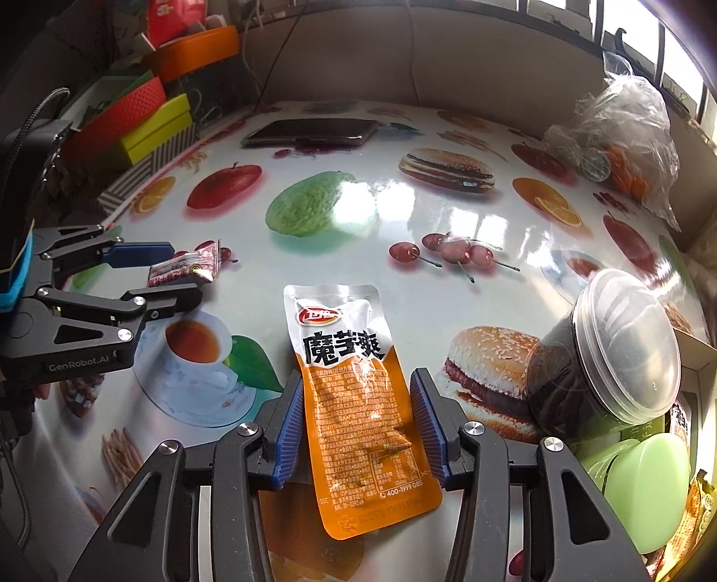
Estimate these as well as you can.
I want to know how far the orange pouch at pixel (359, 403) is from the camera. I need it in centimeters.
Roughly 11.1cm.
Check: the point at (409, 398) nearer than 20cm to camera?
Yes.
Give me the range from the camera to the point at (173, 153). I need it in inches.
Roughly 13.2in.
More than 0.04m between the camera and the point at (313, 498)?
Yes.
